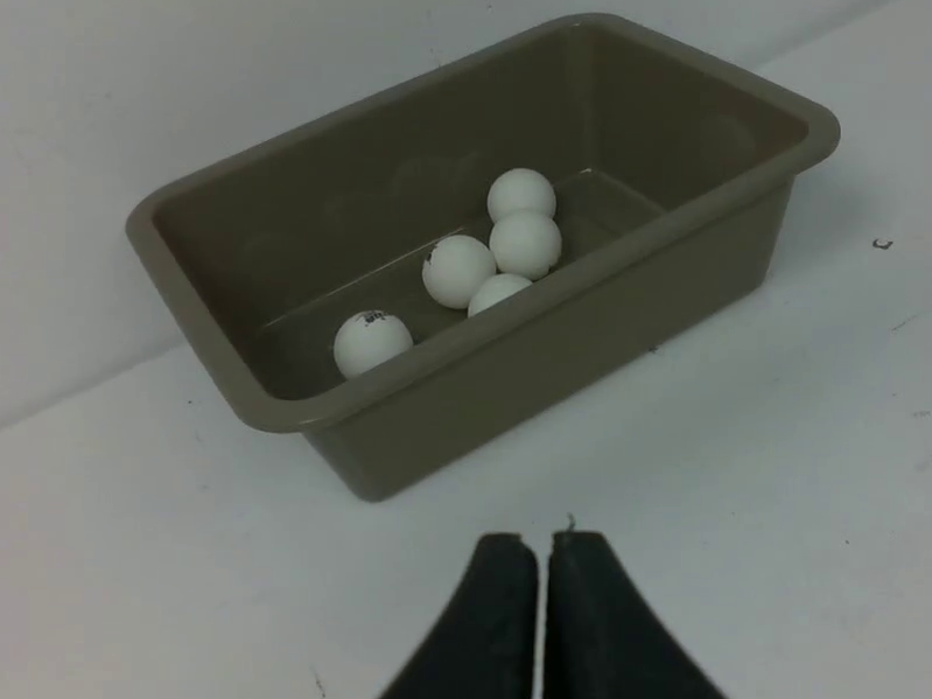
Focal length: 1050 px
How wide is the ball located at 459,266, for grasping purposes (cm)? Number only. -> 3.2
